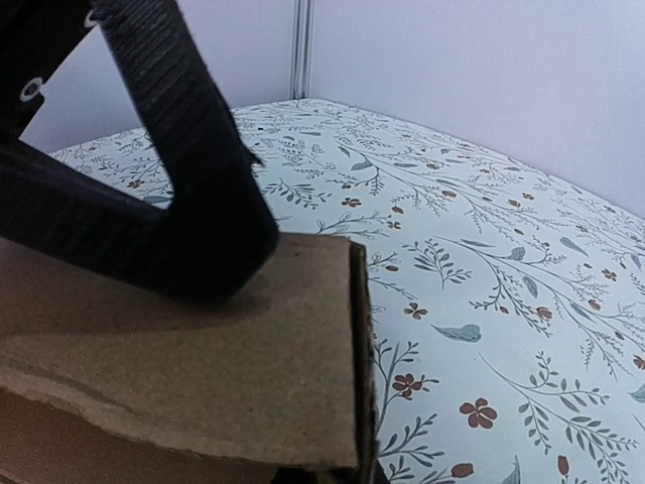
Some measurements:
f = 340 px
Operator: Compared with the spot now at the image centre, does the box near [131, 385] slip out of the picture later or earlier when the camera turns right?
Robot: earlier
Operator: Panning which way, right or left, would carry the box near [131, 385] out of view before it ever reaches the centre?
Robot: right
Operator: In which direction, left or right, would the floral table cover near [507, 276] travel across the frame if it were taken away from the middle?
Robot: right
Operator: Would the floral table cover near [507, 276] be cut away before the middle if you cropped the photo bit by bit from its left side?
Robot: no
